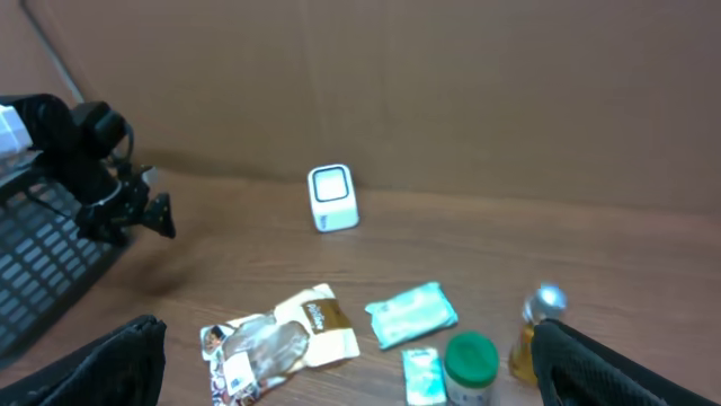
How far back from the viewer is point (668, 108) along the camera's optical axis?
23.01 inches

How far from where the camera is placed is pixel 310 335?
1.821 ft

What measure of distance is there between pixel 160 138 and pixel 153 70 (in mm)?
205

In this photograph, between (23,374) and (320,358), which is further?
(23,374)

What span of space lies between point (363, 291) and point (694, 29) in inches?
24.75

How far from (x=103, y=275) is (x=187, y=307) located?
0.787 ft

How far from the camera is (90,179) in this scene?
1.704ft

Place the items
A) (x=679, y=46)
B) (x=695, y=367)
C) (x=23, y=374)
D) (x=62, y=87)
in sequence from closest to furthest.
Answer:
(x=695, y=367) < (x=679, y=46) < (x=23, y=374) < (x=62, y=87)

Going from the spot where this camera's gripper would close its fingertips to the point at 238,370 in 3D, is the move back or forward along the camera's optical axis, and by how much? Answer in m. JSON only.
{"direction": "forward", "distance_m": 0.430}

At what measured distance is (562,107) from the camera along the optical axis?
2.070 ft

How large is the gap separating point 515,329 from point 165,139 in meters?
0.95

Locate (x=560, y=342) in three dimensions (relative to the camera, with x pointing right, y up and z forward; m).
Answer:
(0.046, -0.032, 0.082)

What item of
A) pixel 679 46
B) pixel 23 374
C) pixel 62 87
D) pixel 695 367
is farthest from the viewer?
pixel 62 87

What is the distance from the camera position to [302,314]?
586 millimetres

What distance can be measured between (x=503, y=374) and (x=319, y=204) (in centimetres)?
44.1

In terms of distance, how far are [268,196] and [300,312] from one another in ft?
1.28

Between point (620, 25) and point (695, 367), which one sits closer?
point (695, 367)

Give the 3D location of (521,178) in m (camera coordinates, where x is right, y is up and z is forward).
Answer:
(0.335, 0.046, 0.745)

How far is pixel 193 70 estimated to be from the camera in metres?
0.82

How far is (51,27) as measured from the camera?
866mm

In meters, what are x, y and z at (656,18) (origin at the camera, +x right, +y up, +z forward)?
(0.425, 0.260, 0.516)

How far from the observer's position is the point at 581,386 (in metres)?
0.08

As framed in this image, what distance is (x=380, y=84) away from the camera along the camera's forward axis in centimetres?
70.4

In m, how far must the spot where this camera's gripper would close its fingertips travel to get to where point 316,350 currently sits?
0.49

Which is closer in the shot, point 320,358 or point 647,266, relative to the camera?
point 320,358

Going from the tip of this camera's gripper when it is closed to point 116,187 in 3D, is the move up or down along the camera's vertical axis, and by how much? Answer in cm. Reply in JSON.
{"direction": "up", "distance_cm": 5.5}

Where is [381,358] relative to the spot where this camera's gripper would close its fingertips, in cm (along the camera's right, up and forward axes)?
(3.6, -20.1, 45.3)
